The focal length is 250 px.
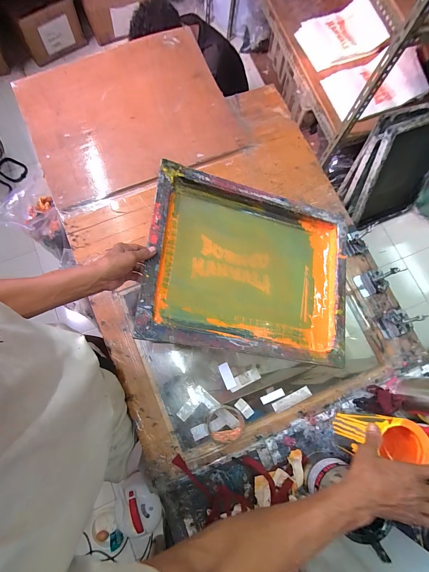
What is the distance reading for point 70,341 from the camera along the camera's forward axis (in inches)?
15.50

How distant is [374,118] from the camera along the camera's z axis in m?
1.361

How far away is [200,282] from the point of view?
57.5 cm

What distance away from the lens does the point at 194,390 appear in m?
0.566

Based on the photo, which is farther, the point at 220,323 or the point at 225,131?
the point at 225,131

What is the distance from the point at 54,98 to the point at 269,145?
25.14 inches

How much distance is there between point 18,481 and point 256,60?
8.267 feet

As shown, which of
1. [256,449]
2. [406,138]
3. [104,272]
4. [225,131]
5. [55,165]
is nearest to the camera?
[104,272]

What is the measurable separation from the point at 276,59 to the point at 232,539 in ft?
7.680

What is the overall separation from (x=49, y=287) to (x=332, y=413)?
26.24 inches

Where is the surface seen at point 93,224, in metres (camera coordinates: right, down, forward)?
(-0.330, -0.149, 0.672)

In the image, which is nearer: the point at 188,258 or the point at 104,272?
the point at 104,272

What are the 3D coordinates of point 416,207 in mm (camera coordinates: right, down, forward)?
(1220, -427, 1738)

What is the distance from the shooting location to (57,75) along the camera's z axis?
2.634 feet

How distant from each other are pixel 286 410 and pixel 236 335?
22.6 centimetres

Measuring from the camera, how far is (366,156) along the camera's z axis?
146.3 centimetres

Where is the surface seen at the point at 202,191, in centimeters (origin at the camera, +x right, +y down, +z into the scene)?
(-3.7, -20.9, 64.1)

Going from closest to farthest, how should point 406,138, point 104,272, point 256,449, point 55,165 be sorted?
point 104,272 < point 256,449 < point 55,165 < point 406,138

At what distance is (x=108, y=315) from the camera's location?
0.605 m

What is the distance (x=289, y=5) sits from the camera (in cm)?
161.8

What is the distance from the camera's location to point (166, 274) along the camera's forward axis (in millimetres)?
552

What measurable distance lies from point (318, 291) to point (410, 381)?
30.3 centimetres

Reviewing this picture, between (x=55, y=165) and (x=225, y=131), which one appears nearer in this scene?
(x=55, y=165)
